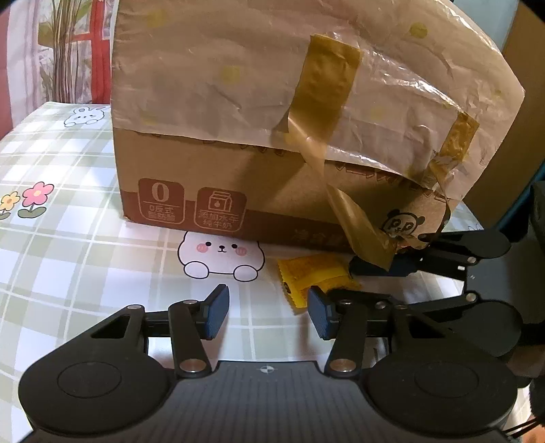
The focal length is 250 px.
Measured from the camera, point (204, 83) is 0.11 meters away.
distance from point (330, 139) to point (164, 244) is roughly 0.15 meters
The camera sees point (330, 139) at a depth of 0.14 meters.
The picture puts point (152, 247) at a depth of 0.19 meters.
Point (109, 231) has a depth from the camera of 0.18 meters.
